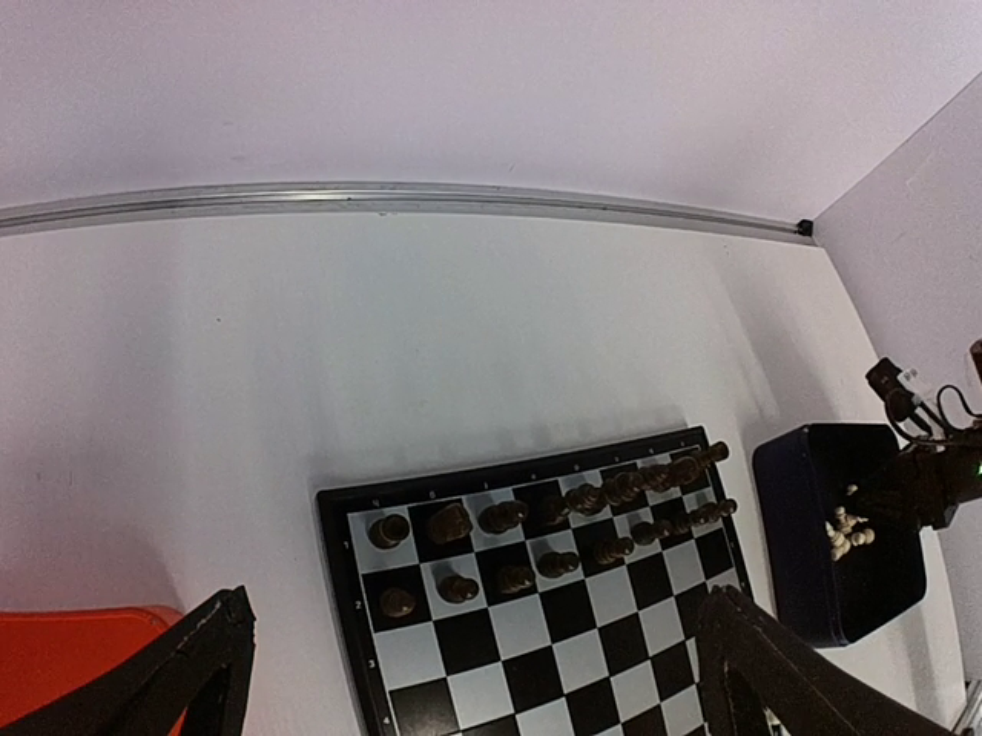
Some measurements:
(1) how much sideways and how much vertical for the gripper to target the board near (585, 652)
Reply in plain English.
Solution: Shift it 6.3cm right and 17.9cm down.
